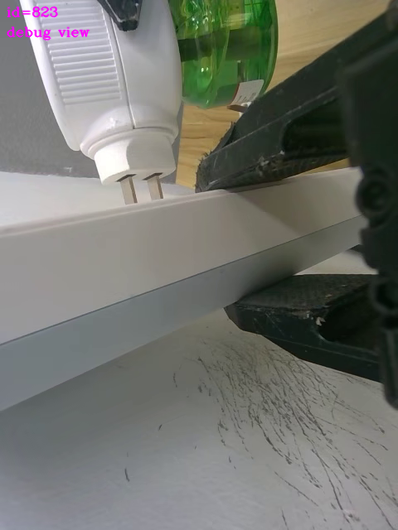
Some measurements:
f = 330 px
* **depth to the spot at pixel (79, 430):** 7.7 cm.
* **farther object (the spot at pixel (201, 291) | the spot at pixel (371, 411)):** The spot at pixel (371, 411).
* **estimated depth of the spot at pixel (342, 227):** 10.0 cm.
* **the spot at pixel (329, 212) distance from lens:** 9.6 cm.
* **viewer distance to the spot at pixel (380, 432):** 9.6 cm.
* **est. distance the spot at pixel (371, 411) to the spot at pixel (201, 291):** 7.5 cm.
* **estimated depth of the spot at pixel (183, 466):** 7.6 cm.
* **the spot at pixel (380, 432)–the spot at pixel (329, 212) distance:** 6.8 cm.
